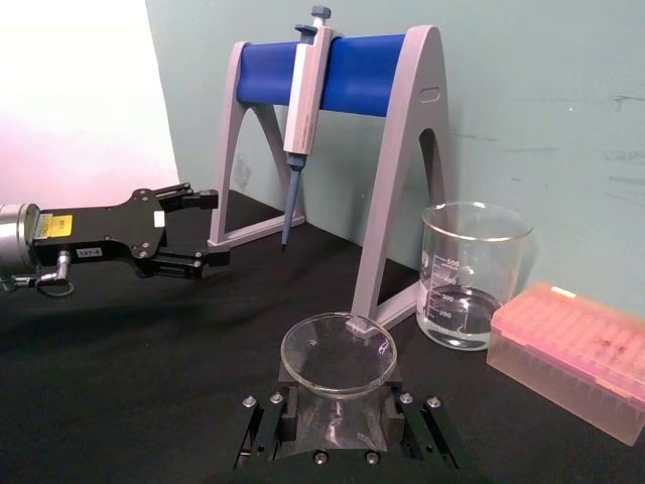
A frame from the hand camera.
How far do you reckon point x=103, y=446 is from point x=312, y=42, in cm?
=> 37.6 cm.
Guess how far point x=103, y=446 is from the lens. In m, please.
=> 0.281 m.
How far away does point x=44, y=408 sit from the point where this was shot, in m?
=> 0.312 m.
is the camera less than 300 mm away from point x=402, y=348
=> No.
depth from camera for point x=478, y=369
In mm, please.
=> 346 mm.
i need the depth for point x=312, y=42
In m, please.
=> 0.372 m.
